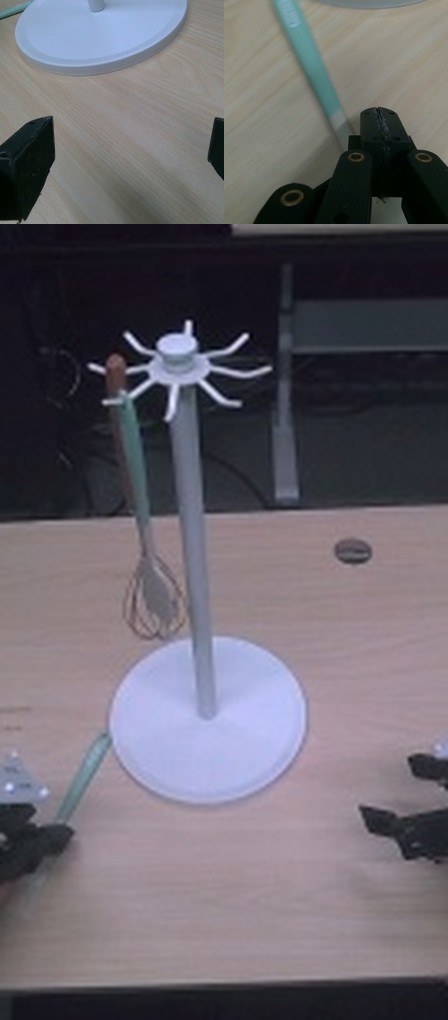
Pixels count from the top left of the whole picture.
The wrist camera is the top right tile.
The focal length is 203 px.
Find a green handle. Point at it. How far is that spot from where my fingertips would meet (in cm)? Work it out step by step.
Where the fingertips would meet: at (376, 125), depth ≈ 11.4 cm
Green handle: at (310, 70), depth ≈ 12.5 cm
Ahead = object depth - fingertip depth = 12.5 - 11.4 = 1.1 cm
Right of the fingertips ≈ -4.0 cm
Down from the fingertips ≈ -3.3 cm
Total distance = √(ahead² + right² + down²) = √(1.1² + (-4.0)² + (-3.3)²) = 5.3 cm
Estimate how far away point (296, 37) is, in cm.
13.2
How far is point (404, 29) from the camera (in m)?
0.137
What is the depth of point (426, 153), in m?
0.072
